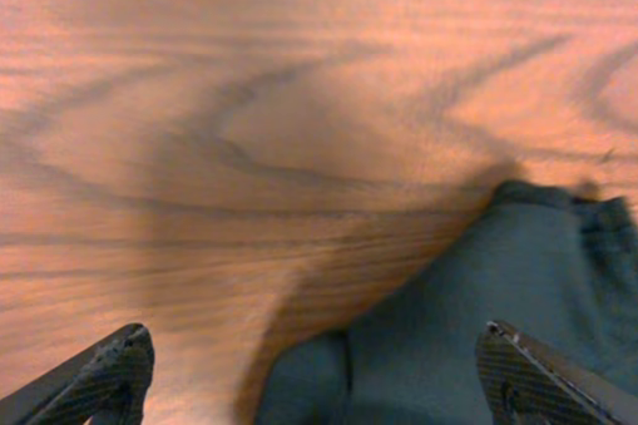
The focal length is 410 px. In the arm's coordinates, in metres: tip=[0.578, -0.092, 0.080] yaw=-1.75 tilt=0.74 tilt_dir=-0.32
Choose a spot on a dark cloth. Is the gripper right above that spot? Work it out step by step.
Dark cloth: at (540, 270)
Where the gripper would land: (289, 331)
Gap right in the image ≈ 0.108 m
Gap up in the image ≈ 0.027 m
Image right, in the arm's axes = (cos(yaw), sin(yaw)) = (cos(-1.75), sin(-1.75)) = (-0.178, -0.984)
Image up, in the arm's axes = (-sin(yaw), cos(yaw)) = (0.984, -0.178)
Move = gap right · image right + gap up · image up = 0.108 · (-0.178, -0.984) + 0.027 · (0.984, -0.178) = (0.007, -0.111) m
Goal = tip + move = (0.578, -0.092) + (0.007, -0.111) = (0.585, -0.203) m
Length of the move = √(0.007² + (-0.111)²) = 0.111 m
Lined up (within 0.02 m)? 0.111 ≥ 0.02, so no
